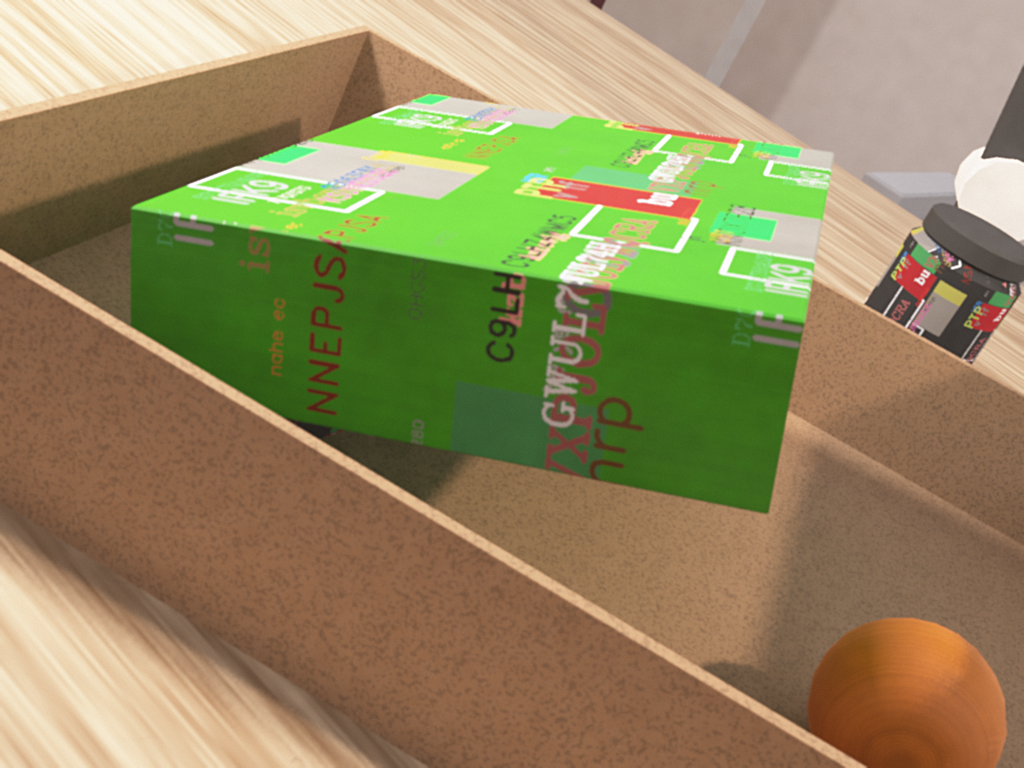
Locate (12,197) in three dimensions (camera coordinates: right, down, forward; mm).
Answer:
(-182, -68, 491)

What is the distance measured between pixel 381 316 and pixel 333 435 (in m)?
0.138

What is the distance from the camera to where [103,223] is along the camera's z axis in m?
0.571

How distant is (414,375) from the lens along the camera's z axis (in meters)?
0.397

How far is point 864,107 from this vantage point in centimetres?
334.7

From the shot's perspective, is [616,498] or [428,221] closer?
[428,221]

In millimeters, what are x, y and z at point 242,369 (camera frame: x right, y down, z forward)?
(-82, -4, 411)

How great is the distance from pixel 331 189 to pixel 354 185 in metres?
0.012

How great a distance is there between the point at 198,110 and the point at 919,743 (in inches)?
15.55

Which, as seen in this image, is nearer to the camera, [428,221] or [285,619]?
[285,619]

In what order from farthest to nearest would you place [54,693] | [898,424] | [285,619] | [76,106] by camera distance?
[898,424], [76,106], [285,619], [54,693]

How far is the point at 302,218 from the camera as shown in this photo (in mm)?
410

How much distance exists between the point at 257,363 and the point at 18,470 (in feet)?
0.260

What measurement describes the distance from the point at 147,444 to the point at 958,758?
0.907 feet

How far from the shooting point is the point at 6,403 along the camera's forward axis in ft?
1.315

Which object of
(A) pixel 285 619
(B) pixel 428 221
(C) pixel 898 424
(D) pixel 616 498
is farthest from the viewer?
(C) pixel 898 424

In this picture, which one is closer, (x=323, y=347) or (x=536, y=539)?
(x=323, y=347)

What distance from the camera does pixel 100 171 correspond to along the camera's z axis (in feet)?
1.782

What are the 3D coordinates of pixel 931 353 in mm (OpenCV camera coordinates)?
(221, -16, 710)

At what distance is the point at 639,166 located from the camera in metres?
0.548

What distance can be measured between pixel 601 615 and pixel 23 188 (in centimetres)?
27.6

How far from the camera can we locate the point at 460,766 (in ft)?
1.297

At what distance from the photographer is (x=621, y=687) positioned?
14.55 inches
